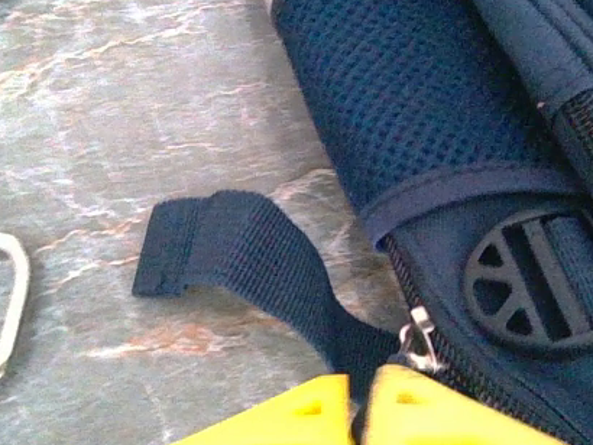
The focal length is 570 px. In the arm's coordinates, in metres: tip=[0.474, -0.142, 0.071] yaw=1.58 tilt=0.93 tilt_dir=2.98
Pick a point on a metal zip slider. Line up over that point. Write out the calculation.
Metal zip slider: at (414, 341)
Spot straight below the gripper: (323, 426)
Gap right in the image ≈ 0.015 m
Gap up in the image ≈ 0.014 m
Image right, in the arm's axes = (cos(yaw), sin(yaw)) = (cos(1.58), sin(1.58)) = (-0.009, 1.000)
Image up, in the arm's axes = (-sin(yaw), cos(yaw)) = (-1.000, -0.009)
Move = gap right * image right + gap up * image up = 0.015 * (-0.009, 1.000) + 0.014 * (-1.000, -0.009) = (-0.014, 0.015) m
New position = tip + move = (0.474, -0.142) + (-0.014, 0.015) = (0.460, -0.127) m
Distance to move = sqrt((-0.014)^2 + 0.015^2) = 0.021 m
Lined up before the move (within 0.02 m)? 0.021 >= 0.02, so no
